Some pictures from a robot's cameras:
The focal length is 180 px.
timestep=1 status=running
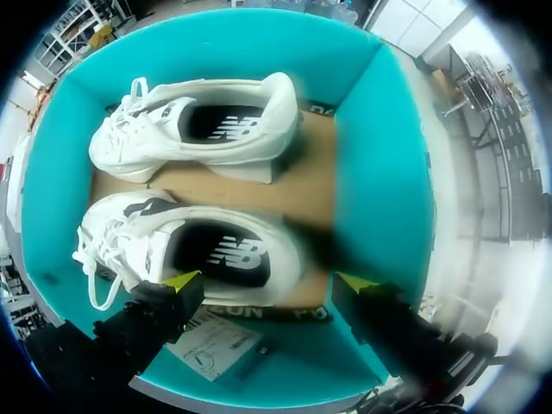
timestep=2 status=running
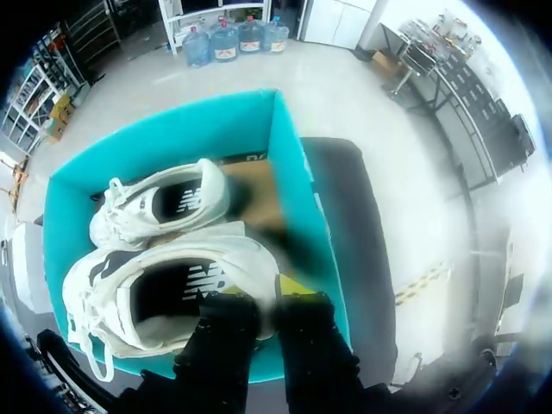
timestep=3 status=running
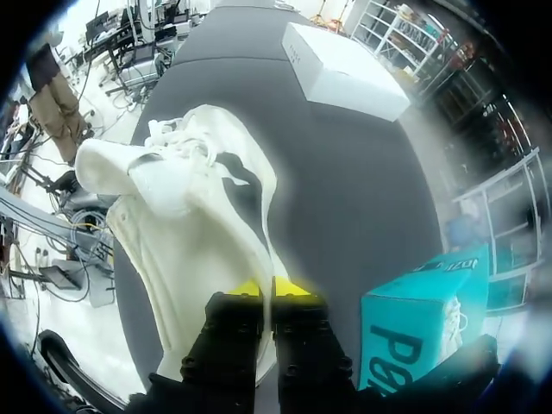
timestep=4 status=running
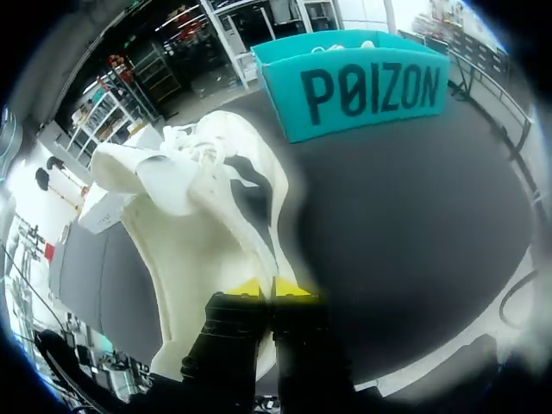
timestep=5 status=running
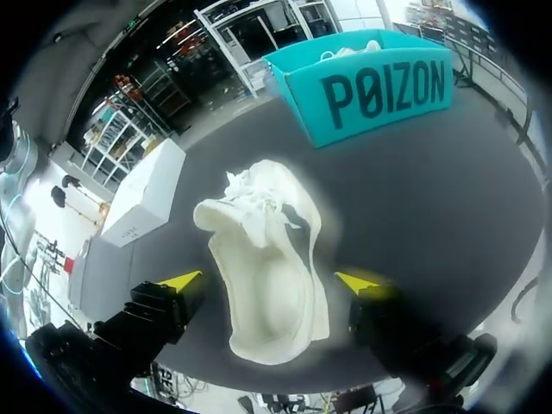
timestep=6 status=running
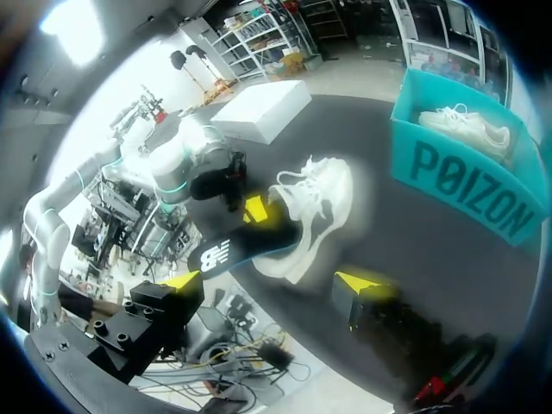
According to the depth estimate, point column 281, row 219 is 0.29 meters from the camera.
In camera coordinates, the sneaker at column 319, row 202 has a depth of 0.31 meters.
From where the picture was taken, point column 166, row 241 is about 1.81 meters away.
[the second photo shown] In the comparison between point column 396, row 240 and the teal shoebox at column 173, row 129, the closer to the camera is the teal shoebox at column 173, row 129.
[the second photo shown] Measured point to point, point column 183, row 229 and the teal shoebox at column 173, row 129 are 0.13 meters apart.
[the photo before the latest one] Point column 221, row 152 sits 0.48 meters from the camera.
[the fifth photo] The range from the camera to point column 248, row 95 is 2.65 meters.
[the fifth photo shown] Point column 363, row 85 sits 0.22 meters from the camera.
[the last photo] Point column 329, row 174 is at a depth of 0.34 meters.
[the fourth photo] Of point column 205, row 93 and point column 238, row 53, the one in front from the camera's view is point column 238, row 53.
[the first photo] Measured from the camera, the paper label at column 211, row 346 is 0.12 meters away.
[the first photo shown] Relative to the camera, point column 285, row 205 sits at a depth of 0.22 meters.
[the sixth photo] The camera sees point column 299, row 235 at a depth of 0.29 meters.
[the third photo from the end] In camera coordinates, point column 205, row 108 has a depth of 2.49 meters.
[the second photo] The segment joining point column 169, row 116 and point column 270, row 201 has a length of 0.20 meters.
